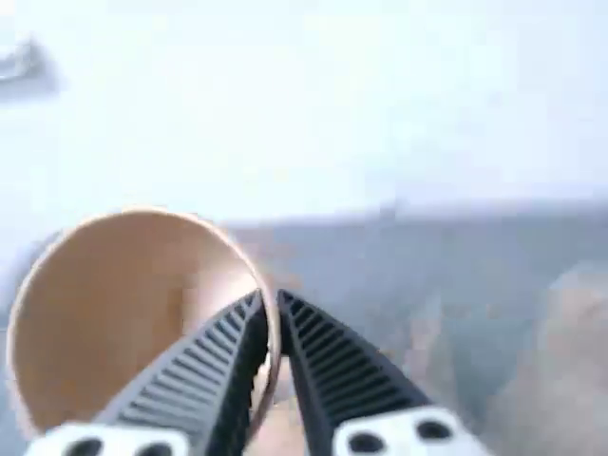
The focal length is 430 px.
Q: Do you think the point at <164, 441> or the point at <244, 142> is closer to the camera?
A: point at <164, 441>
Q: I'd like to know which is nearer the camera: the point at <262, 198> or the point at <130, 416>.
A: point at <130, 416>
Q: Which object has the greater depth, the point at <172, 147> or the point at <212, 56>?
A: point at <172, 147>
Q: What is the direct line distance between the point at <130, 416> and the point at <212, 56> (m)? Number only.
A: 0.469
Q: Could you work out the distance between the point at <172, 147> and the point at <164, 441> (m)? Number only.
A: 0.552
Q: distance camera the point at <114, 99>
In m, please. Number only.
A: 0.540
